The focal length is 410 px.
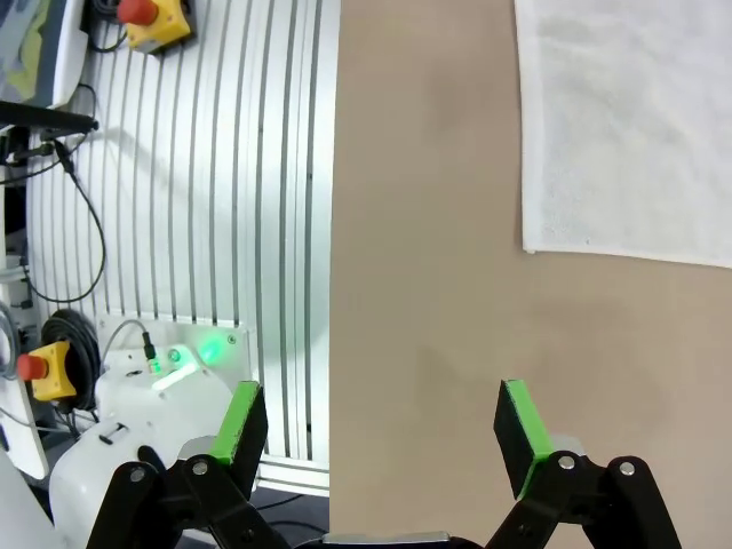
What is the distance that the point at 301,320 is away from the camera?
0.468 meters

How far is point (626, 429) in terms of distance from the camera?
308 mm

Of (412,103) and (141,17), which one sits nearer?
(412,103)

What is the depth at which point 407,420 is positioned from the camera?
332 millimetres

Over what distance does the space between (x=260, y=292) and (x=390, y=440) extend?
0.232 m

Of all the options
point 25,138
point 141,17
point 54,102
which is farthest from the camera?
point 25,138

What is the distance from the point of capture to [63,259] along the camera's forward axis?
1.664 feet

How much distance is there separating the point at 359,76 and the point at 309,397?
35.9cm

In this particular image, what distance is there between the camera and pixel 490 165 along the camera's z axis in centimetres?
29.0

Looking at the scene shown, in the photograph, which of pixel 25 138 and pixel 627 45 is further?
pixel 25 138

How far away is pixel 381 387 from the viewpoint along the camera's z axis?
1.082 ft

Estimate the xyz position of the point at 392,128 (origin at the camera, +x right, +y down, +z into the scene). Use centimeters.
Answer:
(1.8, -11.3, 29.5)

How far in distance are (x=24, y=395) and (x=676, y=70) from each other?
3.184ft

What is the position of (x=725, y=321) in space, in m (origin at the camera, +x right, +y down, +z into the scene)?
(0.329, 0.037, 0.280)

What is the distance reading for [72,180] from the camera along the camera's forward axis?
18.81 inches

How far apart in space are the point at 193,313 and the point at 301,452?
0.733 feet

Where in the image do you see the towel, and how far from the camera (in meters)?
(630, 127), 0.269 meters

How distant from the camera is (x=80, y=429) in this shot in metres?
0.545
